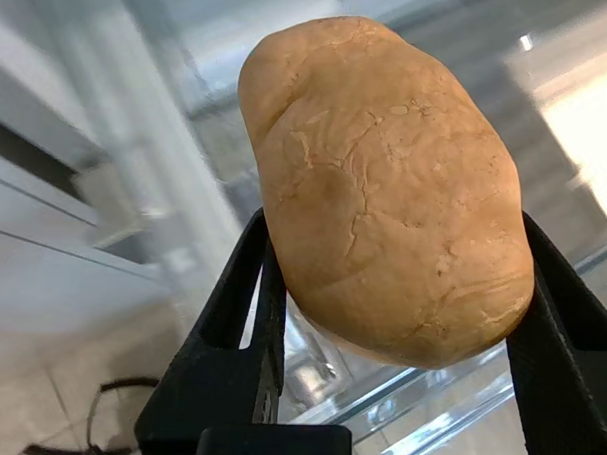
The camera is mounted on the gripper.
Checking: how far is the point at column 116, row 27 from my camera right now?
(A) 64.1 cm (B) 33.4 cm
(B)
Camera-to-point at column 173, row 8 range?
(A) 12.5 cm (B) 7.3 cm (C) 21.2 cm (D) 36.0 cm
(D)
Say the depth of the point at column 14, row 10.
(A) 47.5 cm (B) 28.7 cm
(B)
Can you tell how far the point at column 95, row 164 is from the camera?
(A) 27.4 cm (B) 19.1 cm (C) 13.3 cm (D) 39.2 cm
(D)
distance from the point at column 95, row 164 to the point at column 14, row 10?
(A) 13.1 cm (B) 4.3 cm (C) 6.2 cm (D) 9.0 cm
(A)
